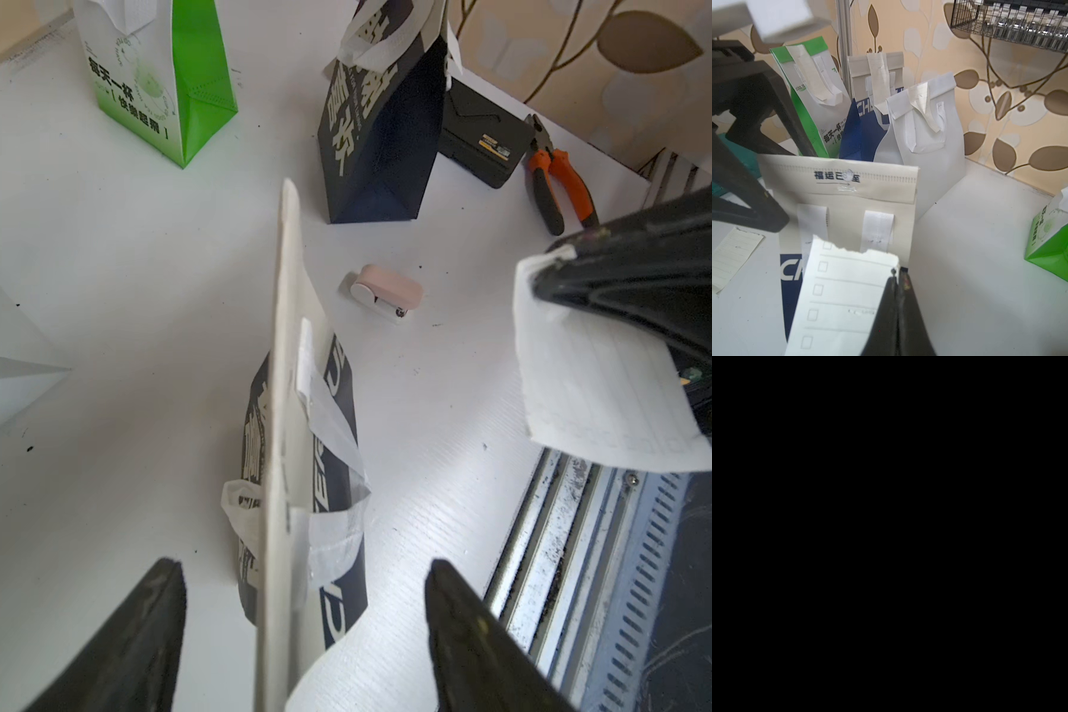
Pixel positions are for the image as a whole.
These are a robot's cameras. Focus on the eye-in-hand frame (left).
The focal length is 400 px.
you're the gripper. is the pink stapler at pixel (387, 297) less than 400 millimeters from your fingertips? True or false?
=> true
